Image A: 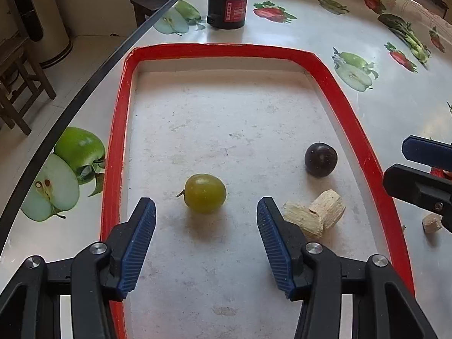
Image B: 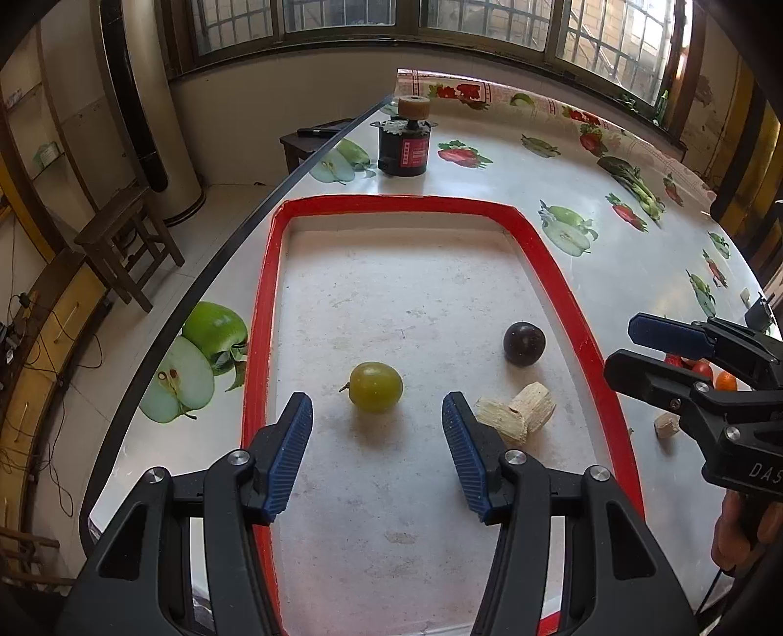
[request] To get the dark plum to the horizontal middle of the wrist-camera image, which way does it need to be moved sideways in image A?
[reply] Left
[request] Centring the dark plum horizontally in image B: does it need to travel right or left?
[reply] Left
